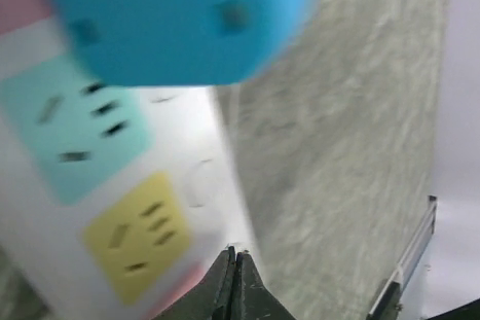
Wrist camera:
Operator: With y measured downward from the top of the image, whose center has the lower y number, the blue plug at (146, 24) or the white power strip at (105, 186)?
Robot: The blue plug
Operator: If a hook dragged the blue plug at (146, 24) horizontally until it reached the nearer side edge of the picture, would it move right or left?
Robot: Left
